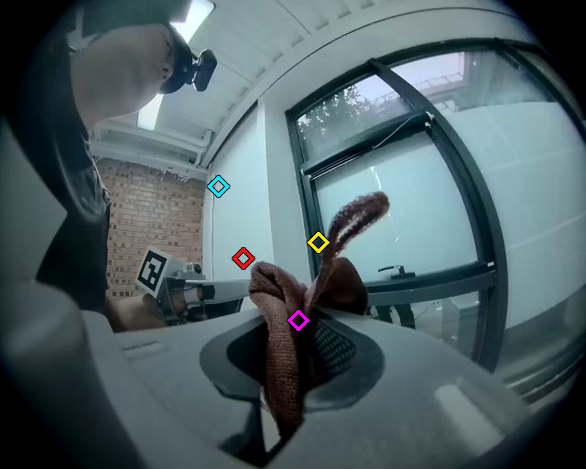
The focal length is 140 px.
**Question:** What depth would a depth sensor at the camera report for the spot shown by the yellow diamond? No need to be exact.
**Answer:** Roughly 830 millimetres

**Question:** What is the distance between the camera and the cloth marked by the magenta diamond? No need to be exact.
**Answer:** Roughly 84 millimetres

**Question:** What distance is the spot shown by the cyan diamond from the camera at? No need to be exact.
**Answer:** Roughly 1401 millimetres

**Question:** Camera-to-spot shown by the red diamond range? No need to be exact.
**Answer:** Roughly 876 millimetres

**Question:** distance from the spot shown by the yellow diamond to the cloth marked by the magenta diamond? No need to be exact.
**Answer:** Roughly 758 millimetres

